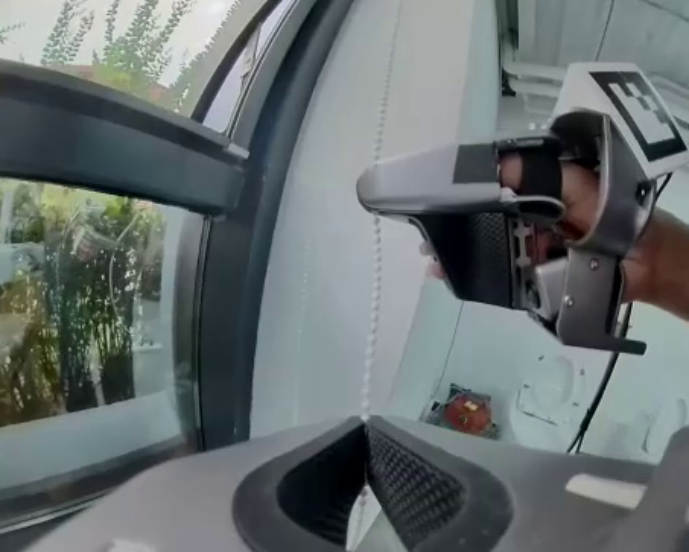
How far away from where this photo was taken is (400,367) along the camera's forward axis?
0.220 m

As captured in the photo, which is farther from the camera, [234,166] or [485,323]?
[485,323]

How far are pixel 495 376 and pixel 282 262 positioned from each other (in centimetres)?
139.5

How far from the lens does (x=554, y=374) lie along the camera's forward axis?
0.926 metres

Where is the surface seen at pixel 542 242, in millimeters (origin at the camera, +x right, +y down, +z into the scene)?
(108, -22, 102)

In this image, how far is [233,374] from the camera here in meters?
0.331

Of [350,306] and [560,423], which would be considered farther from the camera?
[560,423]

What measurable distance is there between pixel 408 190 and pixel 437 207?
0.052ft

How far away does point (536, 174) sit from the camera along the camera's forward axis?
0.248 feet

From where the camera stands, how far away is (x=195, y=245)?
38.6 cm

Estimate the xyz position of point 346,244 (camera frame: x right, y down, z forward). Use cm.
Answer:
(0.2, -3.7, 26.8)

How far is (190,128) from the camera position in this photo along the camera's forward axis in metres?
0.231

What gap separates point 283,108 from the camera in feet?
0.967

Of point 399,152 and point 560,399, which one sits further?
point 560,399

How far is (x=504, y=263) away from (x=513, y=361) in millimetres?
1384

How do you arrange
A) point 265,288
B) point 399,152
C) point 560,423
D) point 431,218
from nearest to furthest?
point 431,218 < point 399,152 < point 265,288 < point 560,423

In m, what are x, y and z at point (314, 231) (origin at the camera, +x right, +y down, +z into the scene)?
(-0.039, -0.057, 0.295)

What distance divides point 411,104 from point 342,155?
0.335 ft

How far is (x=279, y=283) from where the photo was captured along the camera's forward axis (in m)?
0.323

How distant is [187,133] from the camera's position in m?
0.234

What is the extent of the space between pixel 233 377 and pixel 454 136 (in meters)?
0.439

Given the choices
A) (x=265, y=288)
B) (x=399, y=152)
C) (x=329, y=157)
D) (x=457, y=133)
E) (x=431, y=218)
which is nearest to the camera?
(x=431, y=218)

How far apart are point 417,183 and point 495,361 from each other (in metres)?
1.433
